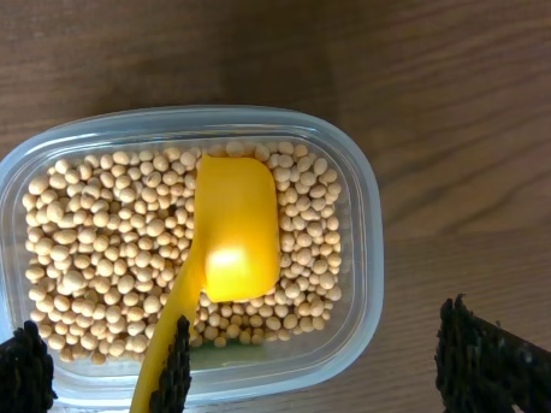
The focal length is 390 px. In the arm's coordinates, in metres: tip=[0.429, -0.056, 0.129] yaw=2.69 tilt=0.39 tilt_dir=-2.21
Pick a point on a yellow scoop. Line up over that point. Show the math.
Yellow scoop: at (231, 264)
Going straight down, the gripper lands at: (221, 294)
Gap right in the picture ~ 0.003 m
Gap up in the picture ~ 0.014 m
Picture right, in the arm's axes = (cos(yaw), sin(yaw)) = (cos(2.69), sin(2.69)) = (-0.900, 0.436)
Picture up, in the arm's axes = (-sin(yaw), cos(yaw)) = (-0.436, -0.900)
Move = gap right * picture right + gap up * picture up = 0.003 * (-0.900, 0.436) + 0.014 * (-0.436, -0.900) = (-0.009, -0.011) m
New position = tip + move = (0.429, -0.056) + (-0.009, -0.011) = (0.420, -0.067) m
Distance to move = sqrt((-0.009)**2 + (-0.011)**2) = 0.014 m
Already lined up (within 0.02 m)? 0.014 < 0.02, so yes
